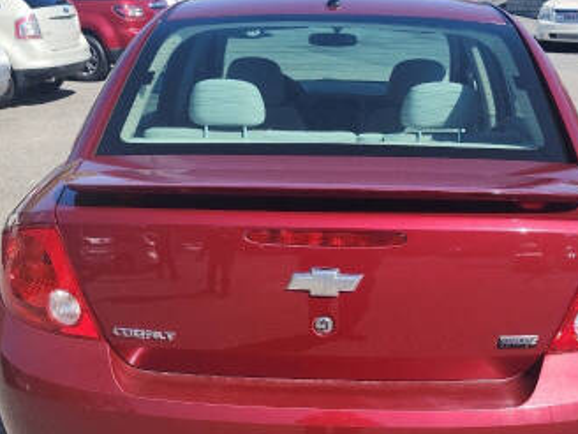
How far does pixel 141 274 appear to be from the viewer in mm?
1921

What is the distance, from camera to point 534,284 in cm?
188

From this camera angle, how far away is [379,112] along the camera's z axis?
2678mm

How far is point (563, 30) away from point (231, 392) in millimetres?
20165

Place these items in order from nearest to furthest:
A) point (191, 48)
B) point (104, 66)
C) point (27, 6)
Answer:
point (191, 48) < point (27, 6) < point (104, 66)

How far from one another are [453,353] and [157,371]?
2.45 feet

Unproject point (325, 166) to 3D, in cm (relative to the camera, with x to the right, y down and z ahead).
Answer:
(10, -13, 210)

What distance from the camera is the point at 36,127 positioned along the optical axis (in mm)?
9998

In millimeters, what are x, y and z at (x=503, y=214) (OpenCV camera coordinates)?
(511, -5, 1877)

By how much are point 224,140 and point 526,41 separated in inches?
46.7

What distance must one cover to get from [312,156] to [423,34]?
1018 millimetres

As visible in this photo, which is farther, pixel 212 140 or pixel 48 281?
pixel 212 140

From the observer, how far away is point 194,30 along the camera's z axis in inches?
118

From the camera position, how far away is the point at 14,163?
8.01 metres

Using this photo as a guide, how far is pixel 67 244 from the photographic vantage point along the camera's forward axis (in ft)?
6.47

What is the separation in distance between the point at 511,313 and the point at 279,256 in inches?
23.0

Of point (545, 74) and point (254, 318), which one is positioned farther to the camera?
point (545, 74)

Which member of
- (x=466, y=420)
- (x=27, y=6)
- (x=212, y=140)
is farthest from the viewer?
(x=27, y=6)

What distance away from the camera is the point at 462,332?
1898mm

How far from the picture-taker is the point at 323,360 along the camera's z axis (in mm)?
1920

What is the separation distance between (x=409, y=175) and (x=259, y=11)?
1.36 m

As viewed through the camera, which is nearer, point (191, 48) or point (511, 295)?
point (511, 295)

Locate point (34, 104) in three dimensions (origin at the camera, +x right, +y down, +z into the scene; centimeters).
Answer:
(-373, -162, 1185)
